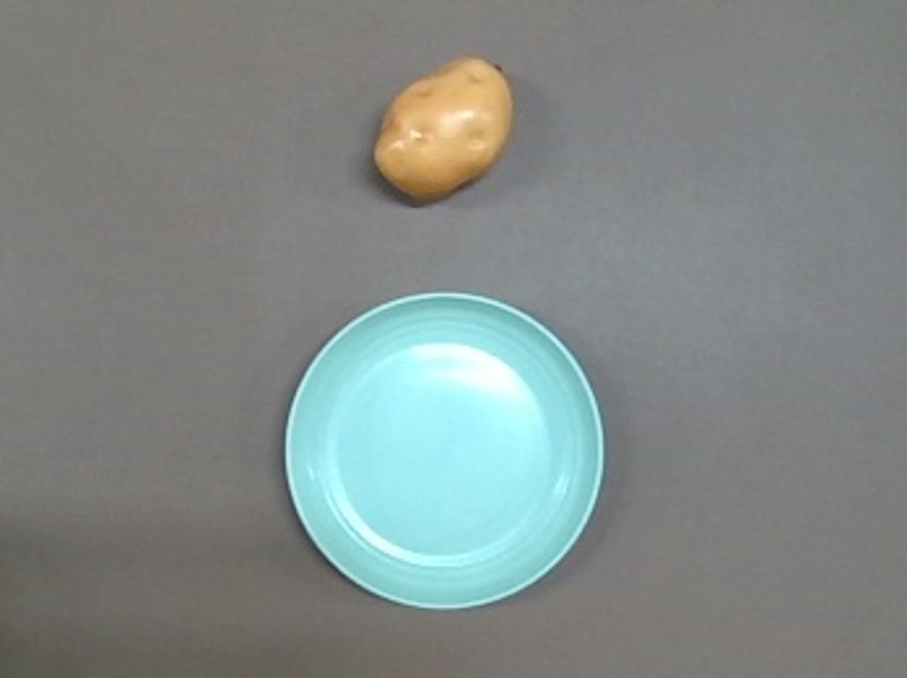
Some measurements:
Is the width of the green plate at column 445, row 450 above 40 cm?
No
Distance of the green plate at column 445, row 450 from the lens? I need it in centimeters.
64.1 cm
